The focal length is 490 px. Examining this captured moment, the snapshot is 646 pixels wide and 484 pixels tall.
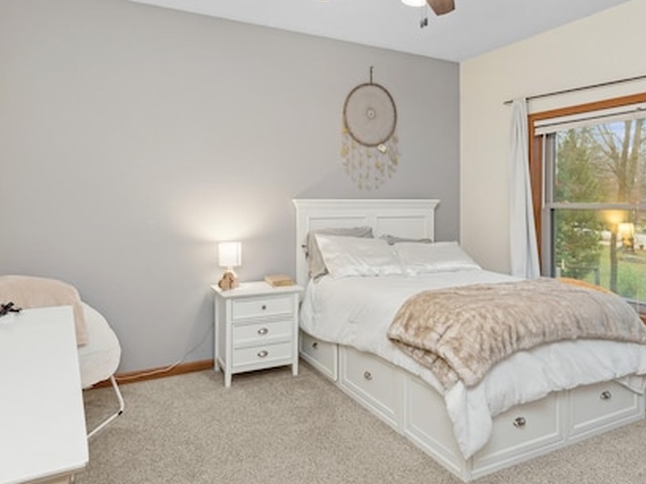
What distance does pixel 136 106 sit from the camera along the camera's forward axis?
3.32 metres

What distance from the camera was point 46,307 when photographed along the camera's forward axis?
2.53m

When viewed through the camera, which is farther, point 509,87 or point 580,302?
point 509,87

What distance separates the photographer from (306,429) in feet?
8.92

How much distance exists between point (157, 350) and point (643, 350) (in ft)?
10.0

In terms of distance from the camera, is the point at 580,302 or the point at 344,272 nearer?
the point at 580,302

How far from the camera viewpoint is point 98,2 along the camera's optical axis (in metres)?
3.16

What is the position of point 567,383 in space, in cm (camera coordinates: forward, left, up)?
(239, -120, -69)

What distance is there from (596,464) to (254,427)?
5.64ft

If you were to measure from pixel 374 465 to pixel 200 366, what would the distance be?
1732 mm

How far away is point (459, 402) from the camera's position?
2.13 m

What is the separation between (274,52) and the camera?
147 inches

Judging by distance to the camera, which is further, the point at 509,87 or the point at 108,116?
the point at 509,87

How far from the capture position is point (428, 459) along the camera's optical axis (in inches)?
94.3

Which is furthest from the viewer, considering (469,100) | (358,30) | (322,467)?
(469,100)

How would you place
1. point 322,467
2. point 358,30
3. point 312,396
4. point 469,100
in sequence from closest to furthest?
point 322,467, point 312,396, point 358,30, point 469,100

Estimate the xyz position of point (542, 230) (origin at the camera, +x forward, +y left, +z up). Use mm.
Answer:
(3977, -1818, 104)

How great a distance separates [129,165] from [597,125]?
11.2 feet

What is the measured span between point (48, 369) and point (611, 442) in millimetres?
2611

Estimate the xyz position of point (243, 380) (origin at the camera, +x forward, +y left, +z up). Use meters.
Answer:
(3.45, 0.55, -0.95)

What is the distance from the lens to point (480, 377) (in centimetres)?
212

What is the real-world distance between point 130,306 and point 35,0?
6.70ft

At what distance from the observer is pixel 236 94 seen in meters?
3.62
